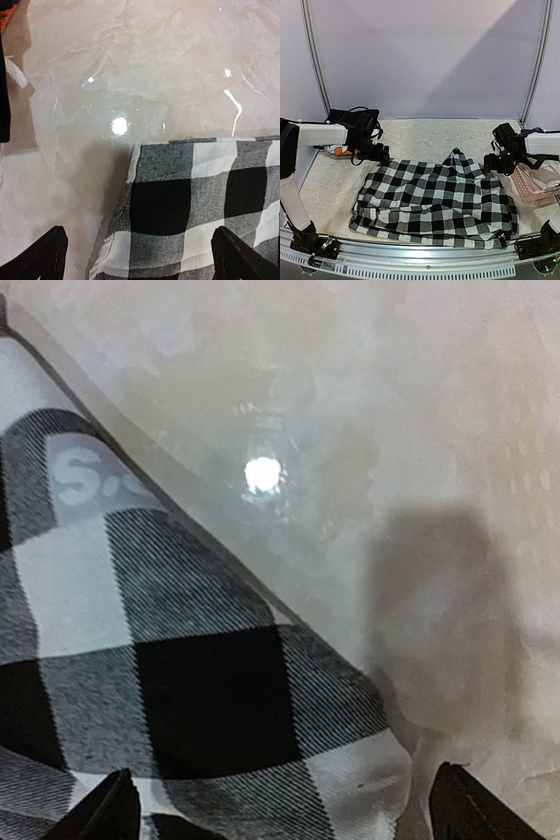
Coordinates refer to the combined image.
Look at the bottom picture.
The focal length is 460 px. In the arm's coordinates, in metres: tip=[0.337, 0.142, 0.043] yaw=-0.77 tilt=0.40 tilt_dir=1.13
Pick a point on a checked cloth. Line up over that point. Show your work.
Checked cloth: at (117, 630)
Going straight down, the gripper lands at: (291, 775)
Error right in the image ≈ -0.045 m
Error up in the image ≈ 0.035 m
Image right, in the arm's axes = (cos(yaw), sin(yaw)) = (cos(-0.77), sin(-0.77)) = (0.718, -0.696)
Image up, in the arm's axes = (-sin(yaw), cos(yaw)) = (0.696, 0.718)
Move = error right · image right + error up · image up = -0.045 · (0.718, -0.696) + 0.035 · (0.696, 0.718) = (-0.008, 0.056) m
New position = tip + move = (0.337, 0.142) + (-0.008, 0.056) = (0.329, 0.198) m
Length of the move = √((-0.008)² + 0.056²) = 0.057 m
Lined up before moving (within 0.02 m)? 0.057 ≥ 0.02, so no
